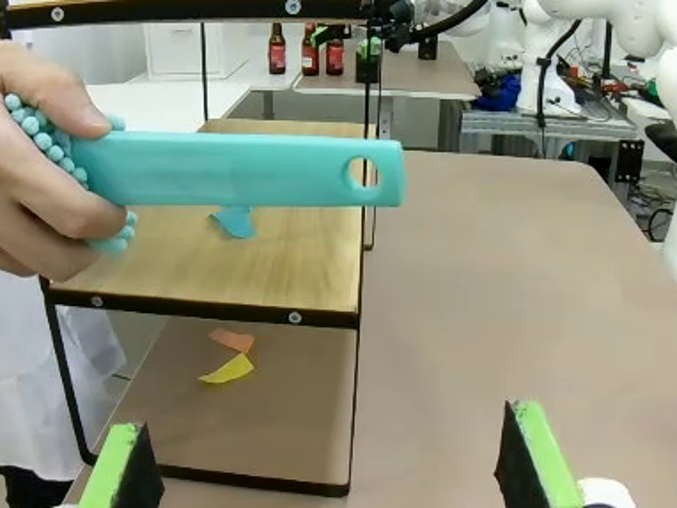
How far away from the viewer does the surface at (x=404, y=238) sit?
The camera is 833 millimetres from the surface at (x=404, y=238).
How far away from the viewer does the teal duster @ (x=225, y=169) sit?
The camera is 248 millimetres from the teal duster @ (x=225, y=169).
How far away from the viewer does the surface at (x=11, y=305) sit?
The camera is 578 millimetres from the surface at (x=11, y=305).
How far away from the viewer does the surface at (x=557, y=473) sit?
The camera is 110 millimetres from the surface at (x=557, y=473).
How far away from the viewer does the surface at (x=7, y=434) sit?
The camera is 604 millimetres from the surface at (x=7, y=434).
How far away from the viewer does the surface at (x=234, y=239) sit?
The camera is 449 millimetres from the surface at (x=234, y=239).
